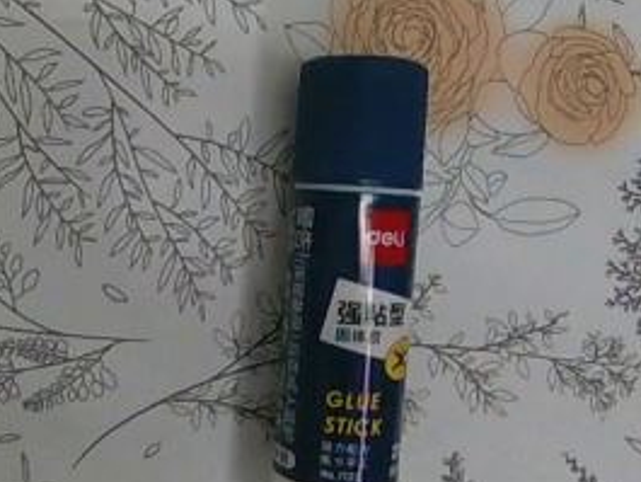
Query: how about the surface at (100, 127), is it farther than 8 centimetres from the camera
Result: yes
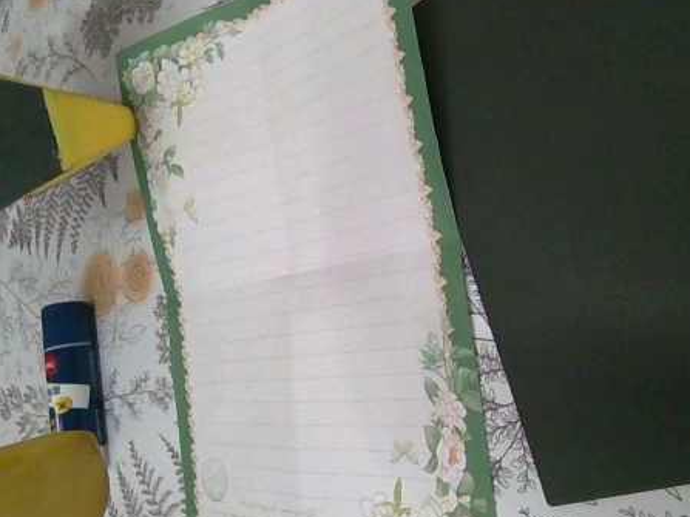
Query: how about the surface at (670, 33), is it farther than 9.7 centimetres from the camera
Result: yes
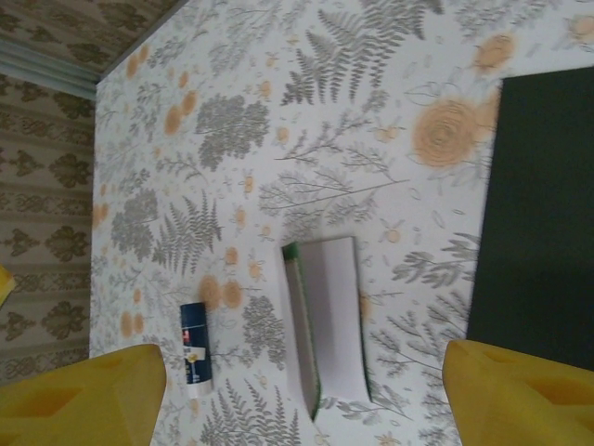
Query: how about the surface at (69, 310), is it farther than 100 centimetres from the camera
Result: no
